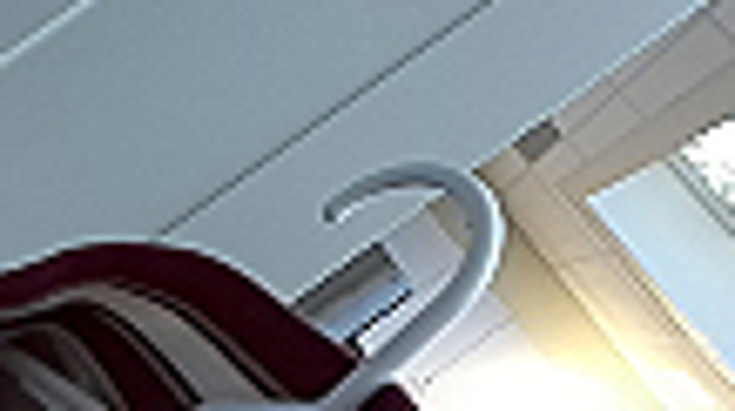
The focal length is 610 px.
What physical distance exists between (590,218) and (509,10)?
301.4cm

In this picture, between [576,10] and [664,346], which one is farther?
[664,346]

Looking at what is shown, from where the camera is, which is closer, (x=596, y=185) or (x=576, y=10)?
(x=576, y=10)

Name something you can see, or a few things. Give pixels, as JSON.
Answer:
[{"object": "maroon cloth", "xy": [158, 293]}]

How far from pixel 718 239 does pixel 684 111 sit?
1.223 meters

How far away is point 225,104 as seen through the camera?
49.4 cm

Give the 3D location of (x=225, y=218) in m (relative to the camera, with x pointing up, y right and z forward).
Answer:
(-0.011, -0.120, 0.503)

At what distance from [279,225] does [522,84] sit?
23.3cm

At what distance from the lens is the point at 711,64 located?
2118 mm

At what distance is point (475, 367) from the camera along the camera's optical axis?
3.961 m

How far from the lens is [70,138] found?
1.578 ft

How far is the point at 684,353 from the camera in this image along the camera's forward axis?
3446 millimetres

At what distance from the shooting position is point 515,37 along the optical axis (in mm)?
513

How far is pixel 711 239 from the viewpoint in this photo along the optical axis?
128.32 inches

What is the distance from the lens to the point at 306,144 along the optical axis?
0.502 m

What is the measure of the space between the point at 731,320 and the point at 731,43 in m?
1.786

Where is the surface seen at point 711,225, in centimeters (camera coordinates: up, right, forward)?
(-10.2, 171.4, 326.1)

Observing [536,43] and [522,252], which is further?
[522,252]
